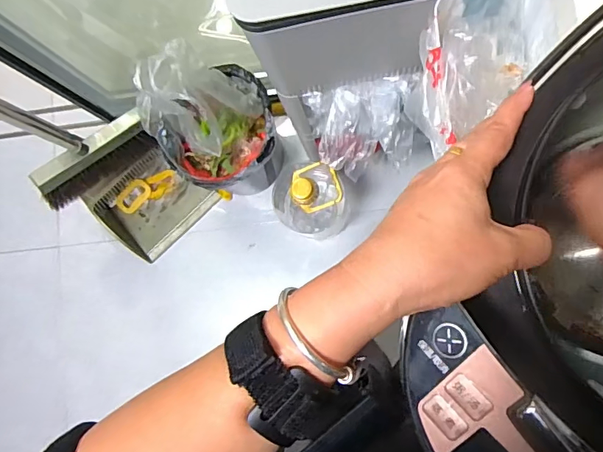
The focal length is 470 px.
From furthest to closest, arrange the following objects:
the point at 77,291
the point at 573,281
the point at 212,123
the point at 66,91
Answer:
the point at 77,291 → the point at 66,91 → the point at 212,123 → the point at 573,281

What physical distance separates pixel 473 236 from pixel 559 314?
0.672ft

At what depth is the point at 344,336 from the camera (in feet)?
0.699

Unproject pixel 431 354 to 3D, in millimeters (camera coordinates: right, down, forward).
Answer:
(69, 68, 246)

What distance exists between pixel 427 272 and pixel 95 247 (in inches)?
51.16

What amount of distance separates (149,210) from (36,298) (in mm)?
510

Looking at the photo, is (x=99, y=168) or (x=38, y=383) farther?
(x=38, y=383)

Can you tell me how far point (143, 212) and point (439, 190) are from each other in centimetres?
112.8

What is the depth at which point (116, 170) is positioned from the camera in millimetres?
1146

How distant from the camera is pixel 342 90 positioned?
73.6cm

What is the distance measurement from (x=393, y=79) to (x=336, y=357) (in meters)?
0.595

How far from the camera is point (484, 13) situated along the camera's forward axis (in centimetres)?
53.5

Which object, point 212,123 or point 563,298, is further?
point 212,123

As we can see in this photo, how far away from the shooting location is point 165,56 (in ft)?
2.828

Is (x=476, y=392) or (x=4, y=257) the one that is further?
(x=4, y=257)

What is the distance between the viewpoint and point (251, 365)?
207mm

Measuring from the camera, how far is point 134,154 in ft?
3.773

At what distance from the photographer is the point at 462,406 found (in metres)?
0.237

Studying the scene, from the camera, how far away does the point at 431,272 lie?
0.681ft

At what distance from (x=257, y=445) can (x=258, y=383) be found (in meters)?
0.033

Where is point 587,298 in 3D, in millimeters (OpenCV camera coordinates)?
(223, 57, 357)

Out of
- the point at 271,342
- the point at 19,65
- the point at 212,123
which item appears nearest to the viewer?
the point at 271,342

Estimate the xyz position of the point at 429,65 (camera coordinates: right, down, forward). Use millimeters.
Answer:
(136, -170, 490)
